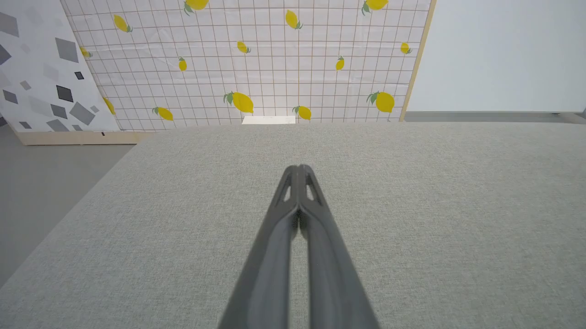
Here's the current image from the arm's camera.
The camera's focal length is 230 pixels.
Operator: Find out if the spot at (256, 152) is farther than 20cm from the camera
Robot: Yes
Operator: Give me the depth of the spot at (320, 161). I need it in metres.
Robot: 0.325m
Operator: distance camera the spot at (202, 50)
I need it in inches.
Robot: 30.7in
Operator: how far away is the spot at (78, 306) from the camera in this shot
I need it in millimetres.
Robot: 184mm
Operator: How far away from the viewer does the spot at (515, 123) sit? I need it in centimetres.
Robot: 44.1cm
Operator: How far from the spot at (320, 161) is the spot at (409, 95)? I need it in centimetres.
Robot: 72.6cm
